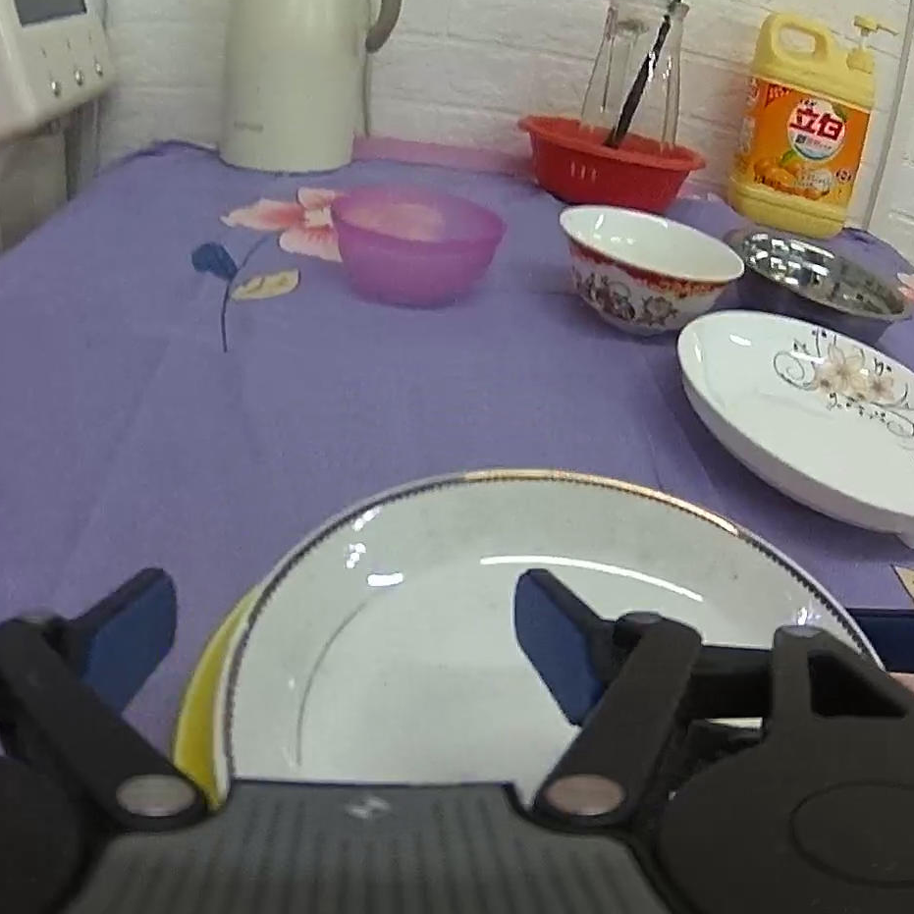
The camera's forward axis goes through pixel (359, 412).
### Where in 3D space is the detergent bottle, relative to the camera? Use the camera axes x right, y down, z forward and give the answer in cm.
(45.5, -28.7, 63.2)

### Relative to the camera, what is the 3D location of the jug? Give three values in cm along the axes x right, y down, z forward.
(-6.3, -31.5, 59.1)

